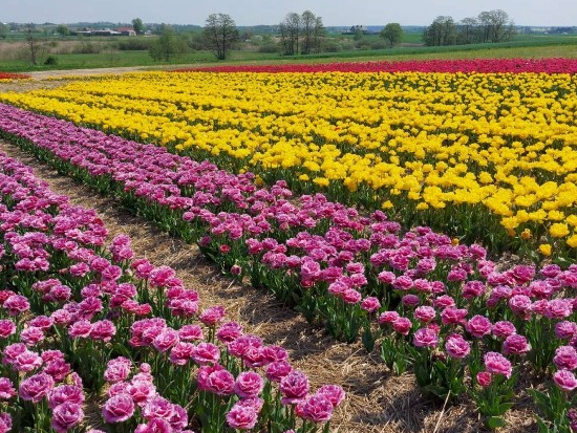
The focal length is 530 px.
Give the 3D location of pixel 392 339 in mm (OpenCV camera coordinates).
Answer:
(923, 1081, 4649)

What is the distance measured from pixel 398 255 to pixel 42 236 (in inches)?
154

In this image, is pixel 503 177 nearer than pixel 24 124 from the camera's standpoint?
Yes

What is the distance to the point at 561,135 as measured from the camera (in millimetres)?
9977

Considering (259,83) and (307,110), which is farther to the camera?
(259,83)

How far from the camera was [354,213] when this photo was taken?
691 centimetres

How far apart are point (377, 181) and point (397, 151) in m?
3.22

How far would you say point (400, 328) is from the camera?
13.3ft

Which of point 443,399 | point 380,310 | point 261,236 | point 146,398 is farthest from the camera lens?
point 261,236

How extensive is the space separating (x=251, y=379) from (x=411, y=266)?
9.21 ft

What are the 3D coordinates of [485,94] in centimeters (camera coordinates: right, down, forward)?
(645, -399, 1709)

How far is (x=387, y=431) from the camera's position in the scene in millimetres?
3853

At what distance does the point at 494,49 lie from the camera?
6320 cm

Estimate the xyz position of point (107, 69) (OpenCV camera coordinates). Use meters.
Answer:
(-20.92, -17.02, 60.83)

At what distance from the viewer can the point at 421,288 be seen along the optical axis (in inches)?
179

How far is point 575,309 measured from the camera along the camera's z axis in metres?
4.22

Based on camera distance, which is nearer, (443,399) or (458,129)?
(443,399)

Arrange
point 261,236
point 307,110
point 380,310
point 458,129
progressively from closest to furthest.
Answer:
point 380,310 → point 261,236 → point 458,129 → point 307,110

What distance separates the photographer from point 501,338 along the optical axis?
13.1ft

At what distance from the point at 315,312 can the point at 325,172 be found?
382cm

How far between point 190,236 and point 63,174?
5.93 m

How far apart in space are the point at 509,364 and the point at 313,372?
66.1 inches

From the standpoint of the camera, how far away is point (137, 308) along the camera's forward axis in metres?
4.33
